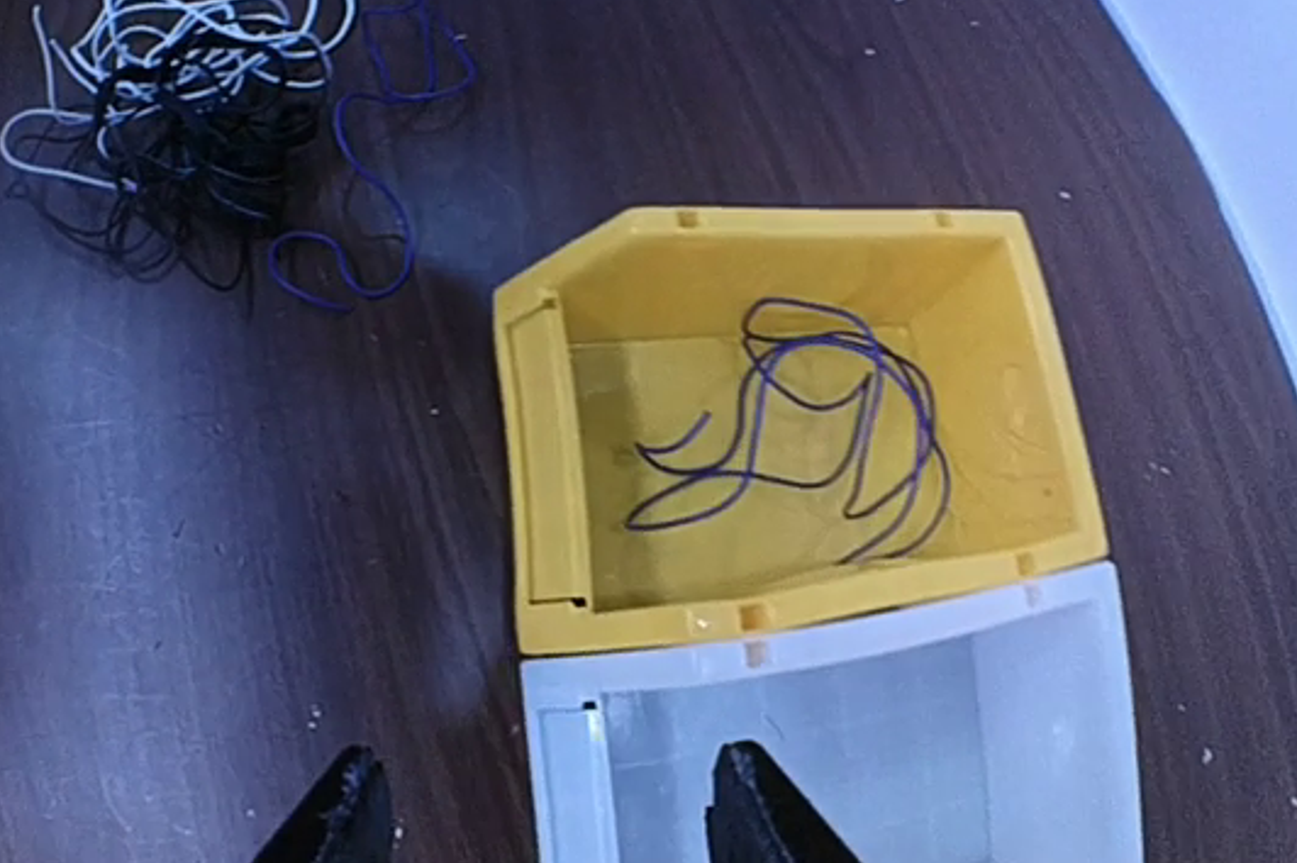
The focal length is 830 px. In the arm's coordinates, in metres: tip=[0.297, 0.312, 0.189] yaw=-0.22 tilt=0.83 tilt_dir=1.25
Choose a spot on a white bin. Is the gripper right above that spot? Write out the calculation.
White bin: at (956, 735)
Going straight down, the gripper lands at: (497, 724)
Offset right in the picture ≈ 0.169 m
Offset up in the picture ≈ -0.020 m
Picture right, in the arm's axes = (cos(yaw), sin(yaw)) = (cos(-0.22), sin(-0.22)) = (0.976, -0.218)
Picture up, in the arm's axes = (-sin(yaw), cos(yaw)) = (0.218, 0.976)
Move = offset right · picture right + offset up · picture up = 0.169 · (0.976, -0.218) + (-0.020) · (0.218, 0.976) = (0.161, -0.056) m
Target = tip + move = (0.297, 0.312) + (0.161, -0.056) = (0.458, 0.256) m
Distance to move = √(0.161² + (-0.056)²) = 0.170 m
Lined up (within 0.02 m)? 0.170 ≥ 0.02, so no
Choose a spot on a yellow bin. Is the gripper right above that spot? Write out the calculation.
Yellow bin: at (615, 337)
Going straight down, the gripper lands at: (497, 724)
Offset right in the picture ≈ 0.042 m
Offset up in the picture ≈ 0.133 m
Picture right, in the arm's axes = (cos(yaw), sin(yaw)) = (cos(-0.22), sin(-0.22)) = (0.976, -0.218)
Picture up, in the arm's axes = (-sin(yaw), cos(yaw)) = (0.218, 0.976)
Move = offset right · picture right + offset up · picture up = 0.042 · (0.976, -0.218) + 0.133 · (0.218, 0.976) = (0.070, 0.121) m
Target = tip + move = (0.297, 0.312) + (0.070, 0.121) = (0.367, 0.433) m
Distance to move = √(0.070² + 0.121²) = 0.140 m
Lined up (within 0.02 m)? 0.140 ≥ 0.02, so no
